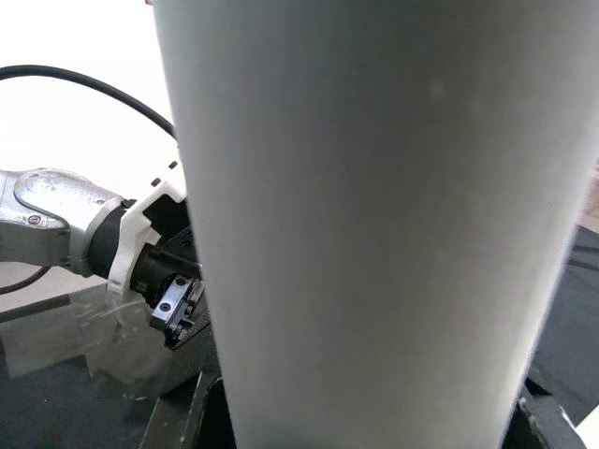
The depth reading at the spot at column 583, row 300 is 38.2 cm.
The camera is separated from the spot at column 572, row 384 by 29.5 cm.
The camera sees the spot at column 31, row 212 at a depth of 23.7 cm.
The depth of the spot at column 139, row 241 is 20.7 cm.
